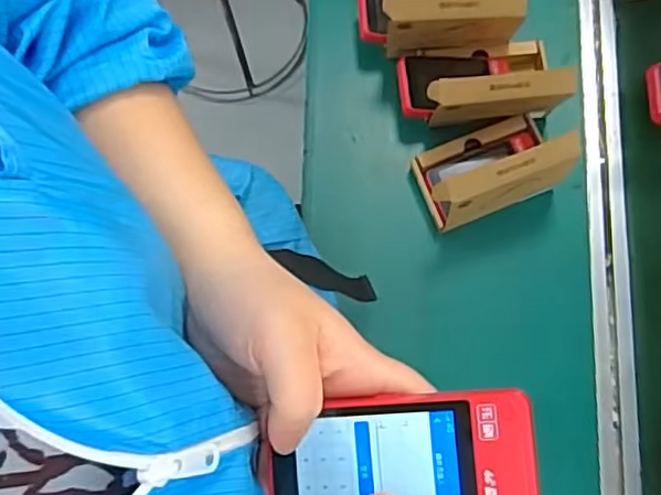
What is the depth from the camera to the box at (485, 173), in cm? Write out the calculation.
Opposite edges: (422, 196), (579, 132)
Actual size across the line of sight ≈ 16.4 cm
Size in pixels = √((579 - 422)² + (196 - 132)²) = 170 px
Focal length ≈ 690 px
Depth = focal length · actual size / size in pixels = 690 · 16.4 / 170 = 66.6 cm
